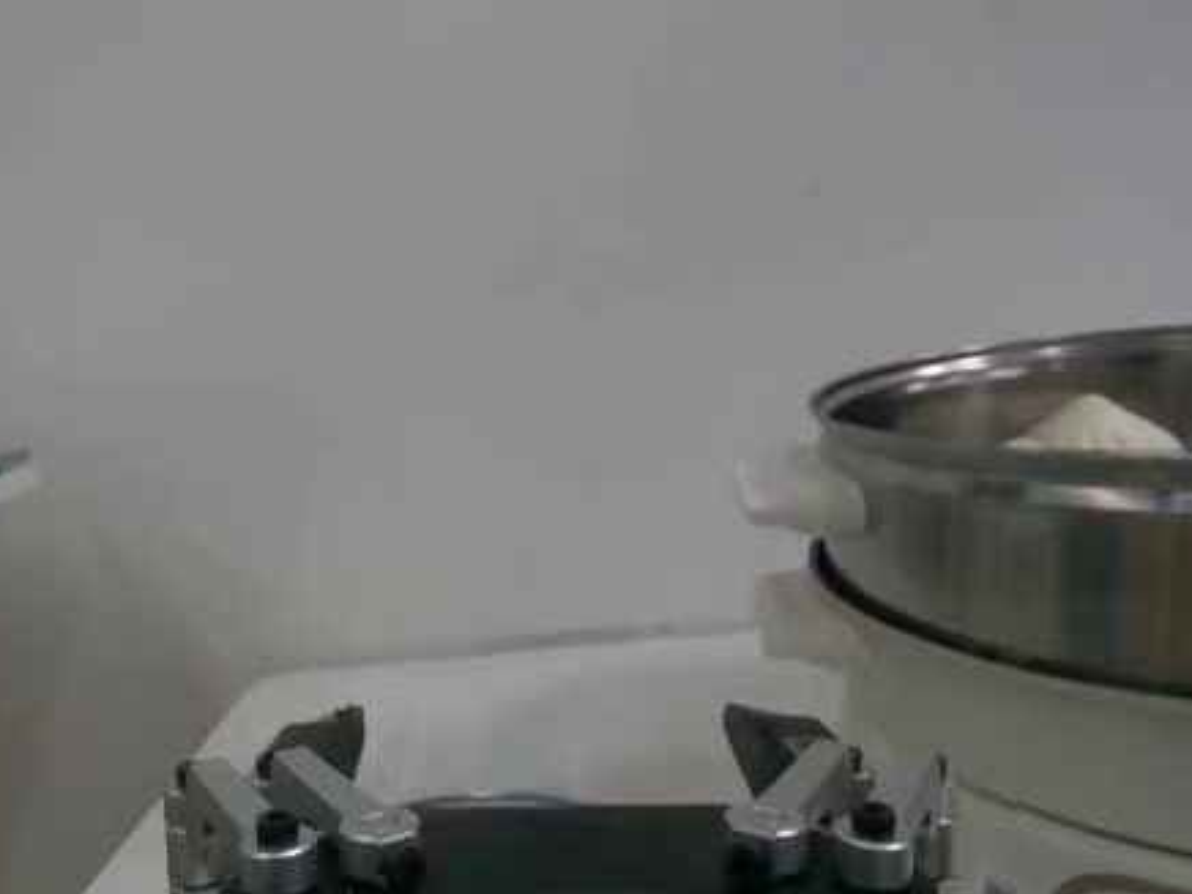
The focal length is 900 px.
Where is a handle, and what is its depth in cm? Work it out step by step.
Location: (799, 493)
Edge pixels: (743, 510), (858, 482)
Span in the image = √((858 - 743)² + (510 - 482)²) = 118 px
Real span ≈ 4.4 cm
Distance = focal length · real span / span in the image = 900 · 4.4 / 118 = 33.6 cm
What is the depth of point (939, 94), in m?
0.597
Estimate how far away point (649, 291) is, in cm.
65.5
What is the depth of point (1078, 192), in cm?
60.2
